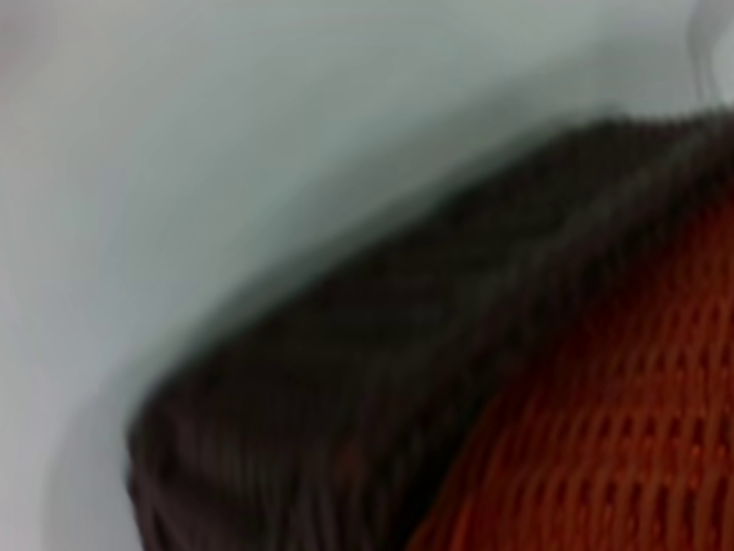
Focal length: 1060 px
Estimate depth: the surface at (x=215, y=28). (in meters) about 0.271 m
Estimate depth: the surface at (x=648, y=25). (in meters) about 0.441 m
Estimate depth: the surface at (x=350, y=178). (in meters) about 0.325 m
